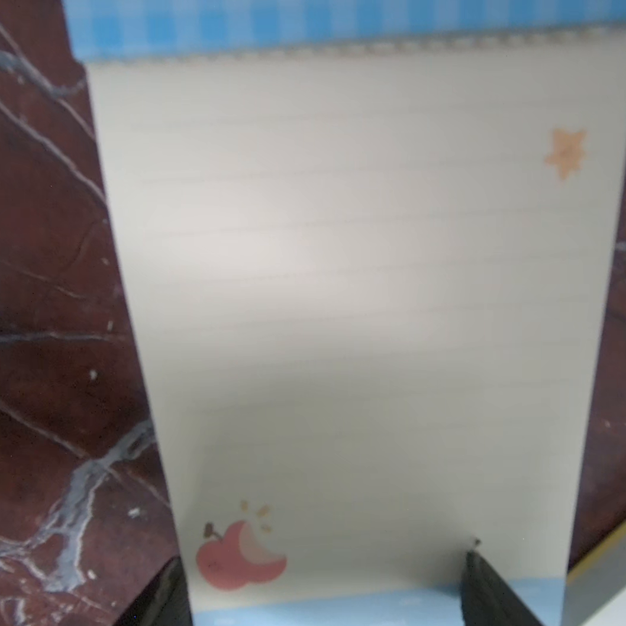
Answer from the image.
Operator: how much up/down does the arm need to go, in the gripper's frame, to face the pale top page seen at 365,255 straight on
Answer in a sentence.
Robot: Seen from the wrist camera, the pale top page seen at 365,255 sits off the gripper axis vertically, at 69 millimetres up.
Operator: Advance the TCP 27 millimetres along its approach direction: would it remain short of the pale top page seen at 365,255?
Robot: no
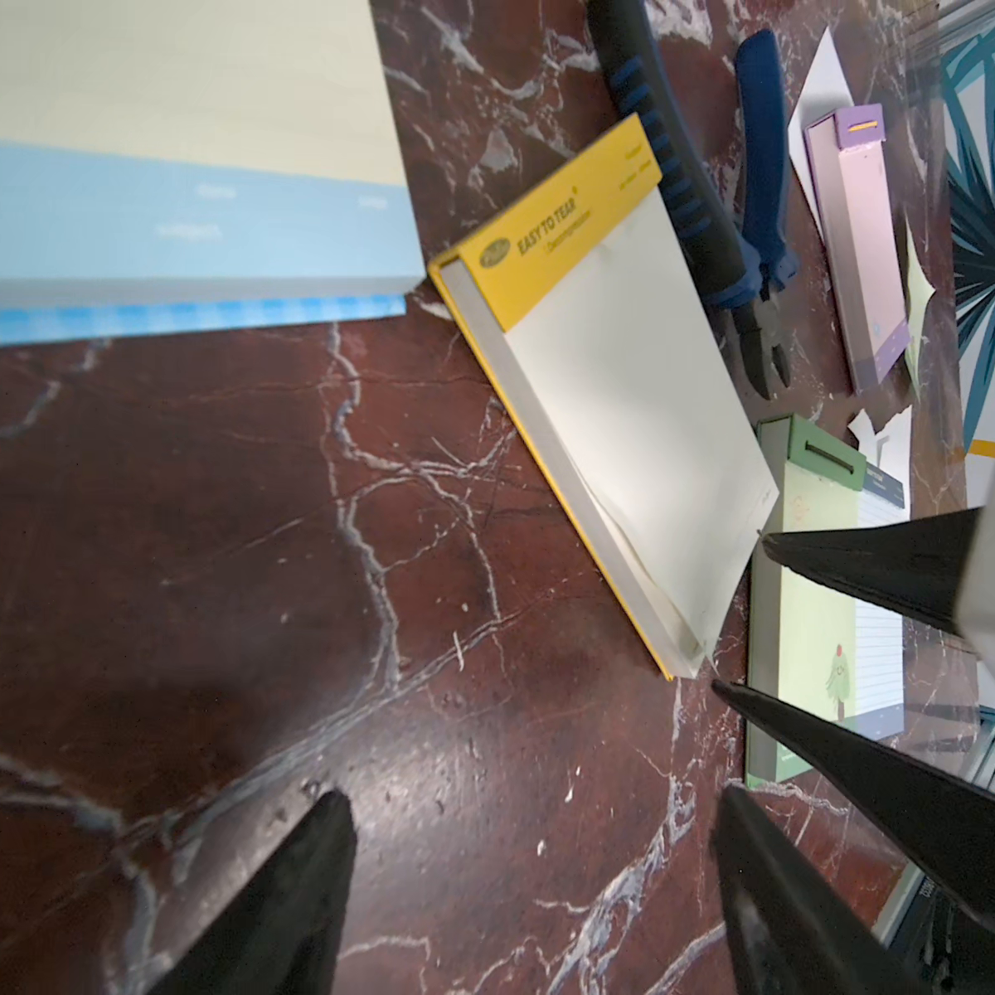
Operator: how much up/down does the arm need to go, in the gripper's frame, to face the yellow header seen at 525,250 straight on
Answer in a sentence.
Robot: Seen from the wrist camera, the yellow header seen at 525,250 sits off the gripper axis vertically, at 76 millimetres up.
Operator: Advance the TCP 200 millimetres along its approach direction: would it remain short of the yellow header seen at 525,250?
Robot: no
